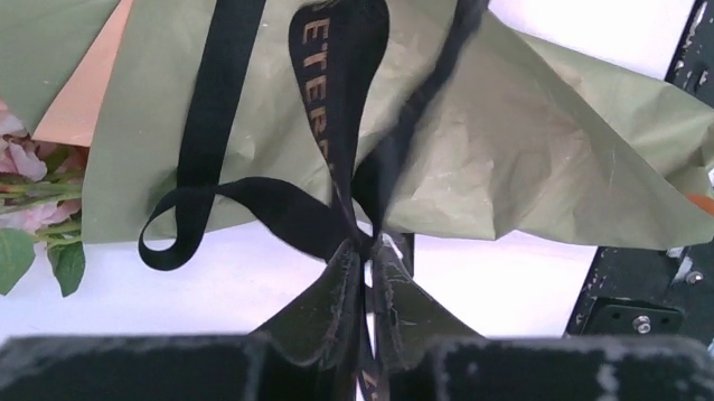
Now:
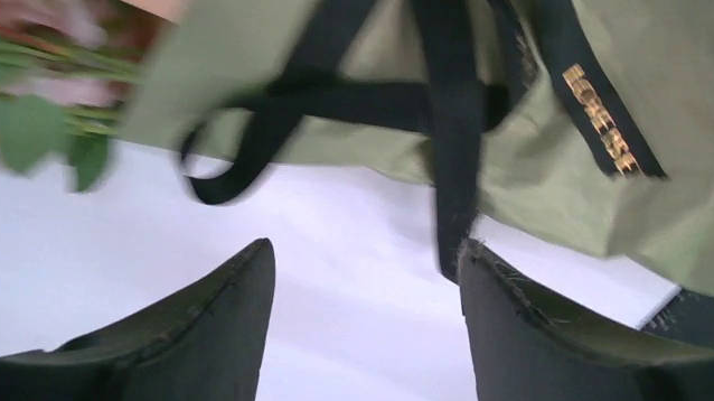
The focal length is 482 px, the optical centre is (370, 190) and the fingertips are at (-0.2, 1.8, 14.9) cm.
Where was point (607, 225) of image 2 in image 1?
[488, 211]
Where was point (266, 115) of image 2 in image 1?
[182, 199]
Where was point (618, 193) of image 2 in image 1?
[486, 181]
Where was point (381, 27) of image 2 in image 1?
[255, 104]
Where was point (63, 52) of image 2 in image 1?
[16, 189]
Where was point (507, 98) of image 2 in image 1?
[358, 130]
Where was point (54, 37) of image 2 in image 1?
[7, 179]
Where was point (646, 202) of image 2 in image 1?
[507, 184]
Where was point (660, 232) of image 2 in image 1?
[527, 206]
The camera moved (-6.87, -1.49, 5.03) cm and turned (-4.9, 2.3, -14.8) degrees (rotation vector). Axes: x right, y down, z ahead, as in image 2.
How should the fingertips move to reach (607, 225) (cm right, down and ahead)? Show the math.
Same point in image 1: (488, 211)
Lens distortion: small
With the camera's turn undone = (488, 211) rotated by (4.9, -2.3, 14.8) degrees = (464, 197)
Disparity in x = 464 − 607 = -143 px
Pixels from centre = 464 − 370 = 94 px
Depth = (focal length × move right − pixels from centre × move ahead) / disparity = (482 × (-6.87) − 94 × 5.03) / (-143) = (-3311.34 − 472.82) / (-143) = -3784.16 / (-143) = 26.5 cm
Right of the camera = (x − centre x) × depth / focal length = (607 − 370) × 26.5 / 482 = 13.0 cm
Down from the camera = (y − centre y) × depth / focal length = (225 − 190) × 26.5 / 482 = 1.9 cm
Offset = (right, down, depth) − fingertips = (13.0, 1.9, 26.5) − (-0.2, 1.8, 14.9) = (13.2, 0.1, 11.6) cm
Would the fingertips close on that exact spot? no
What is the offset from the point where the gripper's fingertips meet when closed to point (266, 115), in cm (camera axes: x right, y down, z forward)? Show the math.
Same point in image 1: (182, 199)
Lens distortion: small
With the camera's turn undone = (182, 199) rotated by (4.9, -2.3, 14.8) degrees = (168, 106)
Disparity in x = 168 − 266 = -98 px
Pixels from centre = 168 − 370 = -202 px
Depth = (focal length × move right − pixels from centre × move ahead) / disparity = (482 × (-6.87) − (-202) × 5.03) / (-98) = (-3311.34 − (-1016.06)) / (-98) = -2295.28 / (-98) = 23.4 cm
Right of the camera = (x − centre x) × depth / focal length = (266 − 370) × 23.4 / 482 = -5.0 cm
Down from the camera = (y − centre y) × depth / focal length = (115 − 190) × 23.4 / 482 = -3.6 cm
Offset = (right, down, depth) − fingertips = (-5.0, -3.6, 23.4) − (-0.2, 1.8, 14.9) = (-4.8, -5.4, 8.5) cm
Would the fingertips close on that exact spot? no
